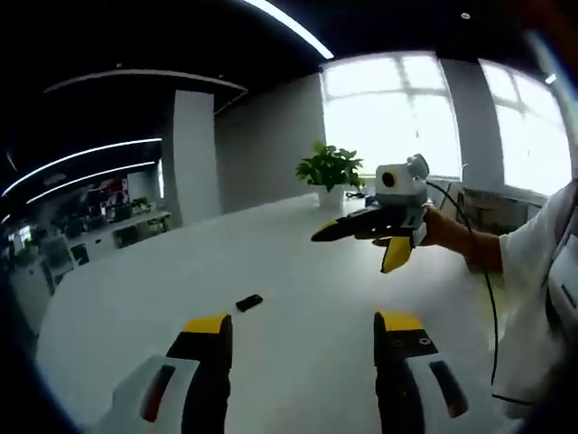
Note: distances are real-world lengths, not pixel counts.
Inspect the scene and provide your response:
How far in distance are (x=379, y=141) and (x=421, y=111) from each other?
698 millimetres

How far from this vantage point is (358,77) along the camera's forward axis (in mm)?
1840

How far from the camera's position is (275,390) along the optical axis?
0.456 feet

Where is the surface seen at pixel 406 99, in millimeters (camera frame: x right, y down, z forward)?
(1315, -1555, 1638)

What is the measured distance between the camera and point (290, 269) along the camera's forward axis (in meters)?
0.40

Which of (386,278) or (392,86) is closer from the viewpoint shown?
(386,278)

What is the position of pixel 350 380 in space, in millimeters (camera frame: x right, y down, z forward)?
(53, 152, 143)

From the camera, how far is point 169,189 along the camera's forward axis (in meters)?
2.51

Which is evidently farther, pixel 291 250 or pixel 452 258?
pixel 291 250

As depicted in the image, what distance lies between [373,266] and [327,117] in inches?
97.18

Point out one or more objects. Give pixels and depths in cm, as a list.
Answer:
- white table [298,299]: 29.4 cm

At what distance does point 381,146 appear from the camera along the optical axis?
2.04m

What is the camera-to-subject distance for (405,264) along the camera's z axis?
35.7 centimetres

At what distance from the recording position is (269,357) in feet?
0.60

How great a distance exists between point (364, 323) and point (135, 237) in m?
4.49

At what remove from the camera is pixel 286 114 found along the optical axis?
2.54 metres

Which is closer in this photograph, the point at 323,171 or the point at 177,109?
the point at 323,171

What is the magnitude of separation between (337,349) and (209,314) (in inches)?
7.89
